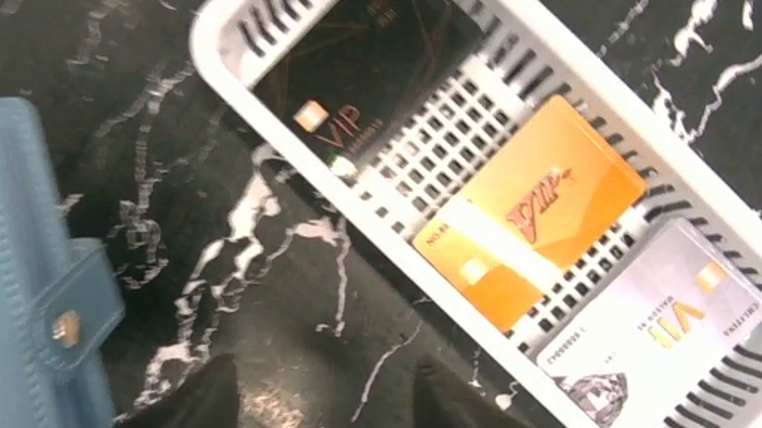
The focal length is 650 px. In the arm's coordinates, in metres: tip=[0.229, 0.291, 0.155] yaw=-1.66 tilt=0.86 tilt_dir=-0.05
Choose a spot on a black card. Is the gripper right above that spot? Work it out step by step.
Black card: at (360, 73)
Going straight down, the gripper lands at: (337, 321)
Offset right in the image ~ 0.011 m
Offset up in the image ~ 0.104 m
Image right, in the arm's axes = (cos(yaw), sin(yaw)) = (cos(-1.66), sin(-1.66)) = (-0.089, -0.996)
Image up, in the arm's axes = (-sin(yaw), cos(yaw)) = (0.996, -0.089)
Move = offset right * image right + offset up * image up = 0.011 * (-0.089, -0.996) + 0.104 * (0.996, -0.089) = (0.103, -0.020) m
Target = tip + move = (0.229, 0.291) + (0.103, -0.020) = (0.332, 0.271) m
Distance to move = sqrt(0.103**2 + (-0.020)**2) = 0.105 m
Lined up (within 0.02 m)? 0.105 >= 0.02, so no
